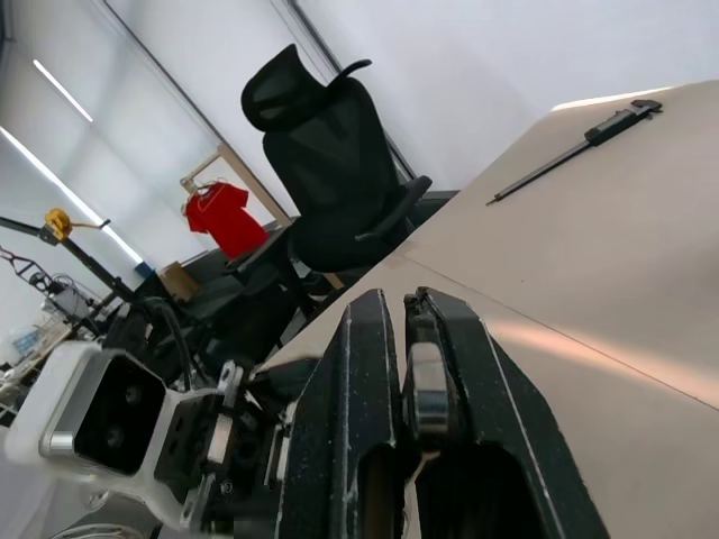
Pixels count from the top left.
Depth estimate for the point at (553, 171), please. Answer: About 58.8 cm
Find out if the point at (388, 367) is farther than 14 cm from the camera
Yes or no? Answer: No
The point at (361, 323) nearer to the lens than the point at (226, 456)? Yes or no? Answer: Yes
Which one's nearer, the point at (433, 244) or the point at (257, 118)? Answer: The point at (433, 244)
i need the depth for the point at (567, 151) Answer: About 59.3 cm
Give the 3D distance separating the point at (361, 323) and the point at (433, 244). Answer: About 59.0 cm
